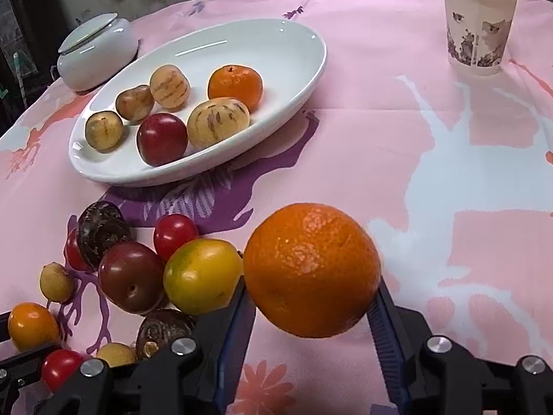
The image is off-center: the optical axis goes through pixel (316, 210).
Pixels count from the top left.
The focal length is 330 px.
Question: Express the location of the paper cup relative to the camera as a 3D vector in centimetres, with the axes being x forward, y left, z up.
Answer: 19.6, -13.1, 15.3

